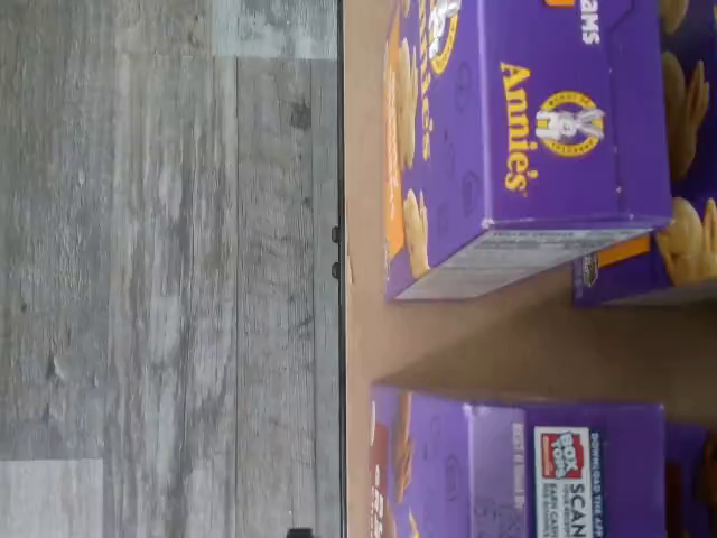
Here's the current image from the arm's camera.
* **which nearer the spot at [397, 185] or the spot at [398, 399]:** spot at [398, 399]
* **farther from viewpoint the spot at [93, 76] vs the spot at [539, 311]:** spot at [93, 76]
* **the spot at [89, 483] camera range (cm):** 39
